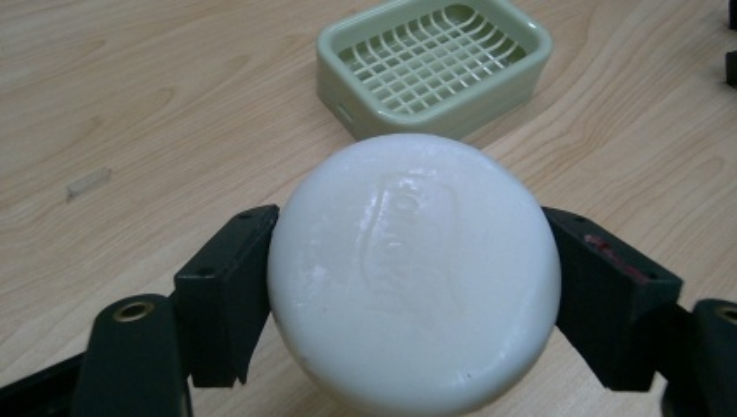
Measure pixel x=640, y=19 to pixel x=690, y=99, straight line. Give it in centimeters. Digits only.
8.1
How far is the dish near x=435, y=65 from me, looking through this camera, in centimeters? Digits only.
22.0
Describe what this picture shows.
A black gripper holds a round white bar of soap above a light wood-patterned table, with a pale green soap dish behind it.
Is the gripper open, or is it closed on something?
Closed on an object
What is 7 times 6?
7 times 6 is 42.
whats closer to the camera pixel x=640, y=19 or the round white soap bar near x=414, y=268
round white soap bar near x=414, y=268
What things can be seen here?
Soap, a green soap dish, a table, black gripper jaws
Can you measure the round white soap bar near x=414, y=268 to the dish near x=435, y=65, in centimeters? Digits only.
17.8
